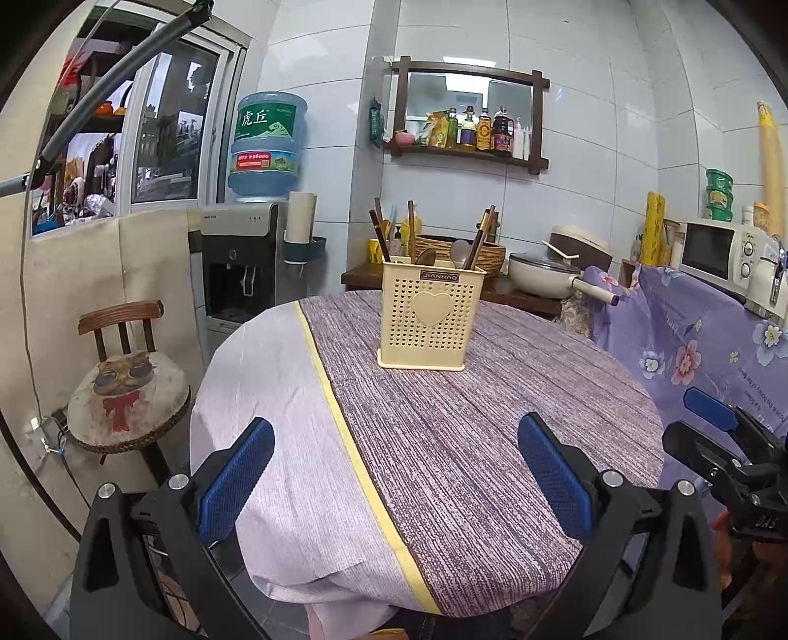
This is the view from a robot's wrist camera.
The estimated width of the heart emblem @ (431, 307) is 5 centimeters.
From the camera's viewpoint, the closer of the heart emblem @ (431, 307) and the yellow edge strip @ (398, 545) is the yellow edge strip.
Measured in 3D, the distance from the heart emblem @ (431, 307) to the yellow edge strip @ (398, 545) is 30 centimeters.
